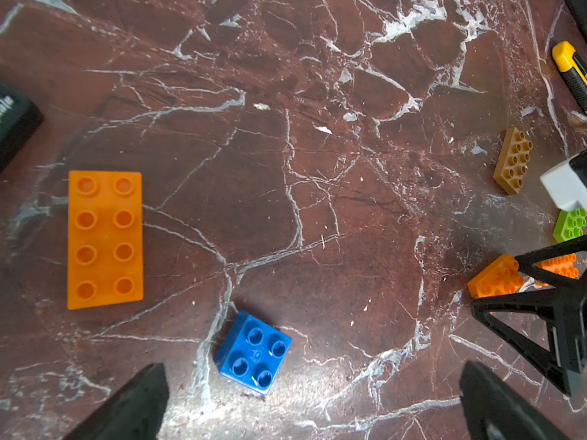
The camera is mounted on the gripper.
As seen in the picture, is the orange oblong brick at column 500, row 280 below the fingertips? no
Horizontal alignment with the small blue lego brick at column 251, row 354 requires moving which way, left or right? left
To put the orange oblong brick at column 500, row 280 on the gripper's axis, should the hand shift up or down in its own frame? down
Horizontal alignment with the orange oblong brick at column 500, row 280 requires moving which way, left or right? right
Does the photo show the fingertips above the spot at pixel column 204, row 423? yes
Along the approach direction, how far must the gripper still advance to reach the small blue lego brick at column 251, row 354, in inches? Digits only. 2.2
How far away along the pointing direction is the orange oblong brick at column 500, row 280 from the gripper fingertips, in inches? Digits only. 6.5
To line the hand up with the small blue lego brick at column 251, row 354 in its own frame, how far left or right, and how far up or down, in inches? left by 1.3, then down by 2.4
